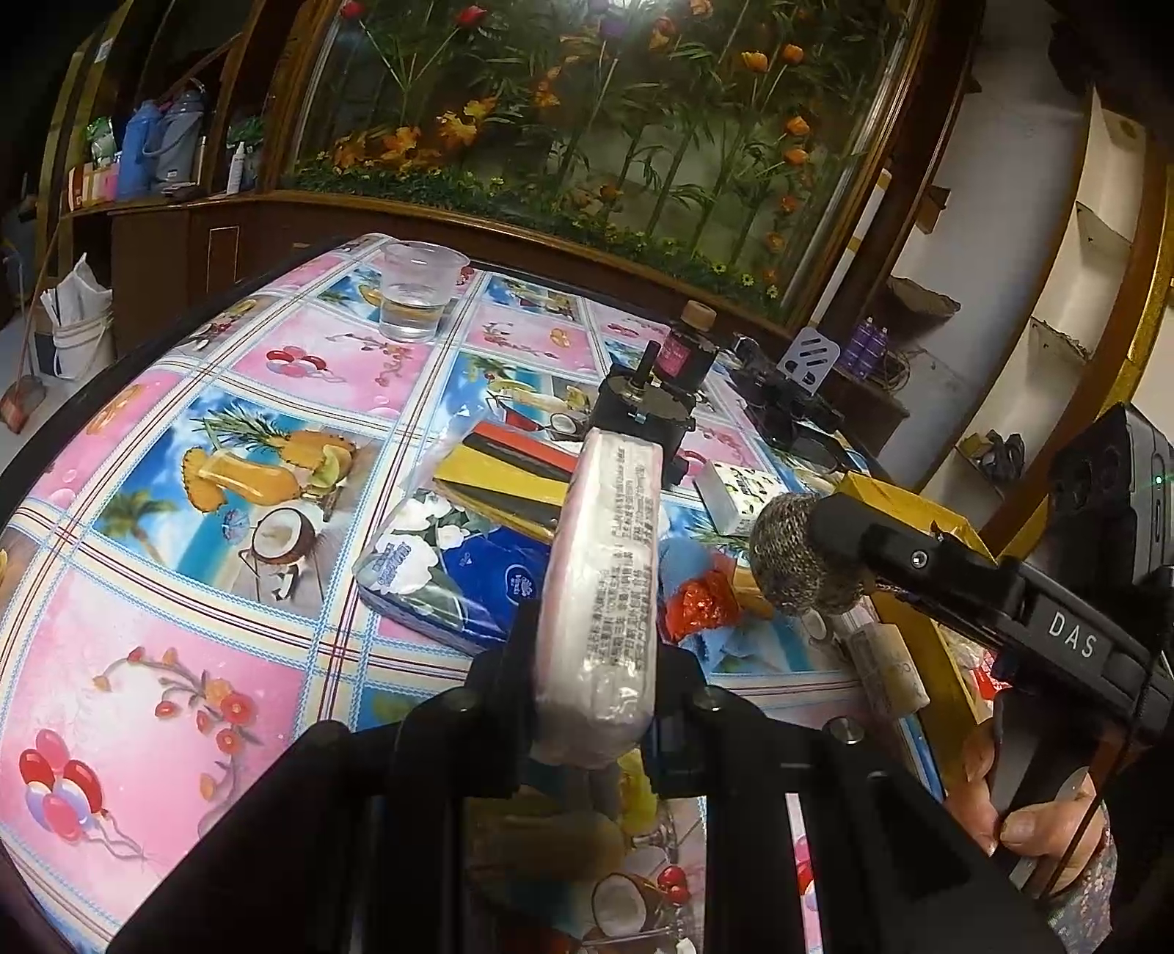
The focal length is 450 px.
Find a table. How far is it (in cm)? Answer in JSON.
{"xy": [221, 470], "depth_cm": 17.3}
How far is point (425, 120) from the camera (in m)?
0.894
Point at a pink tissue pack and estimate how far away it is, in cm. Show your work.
Position in the image: (602, 580)
Opposite edges: (542, 597), (656, 602)
Span in pixels = √((656 − 542)² + (602 − 597)²) = 114 px
Actual span ≈ 2.3 cm
Distance from the camera = focal length × actual span / span in pixels = 450 × 2.3 / 114 = 9.1 cm
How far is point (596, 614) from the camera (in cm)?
8.5
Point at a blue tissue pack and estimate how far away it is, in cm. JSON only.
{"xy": [456, 573], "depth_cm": 16.4}
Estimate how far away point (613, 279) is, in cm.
124.3
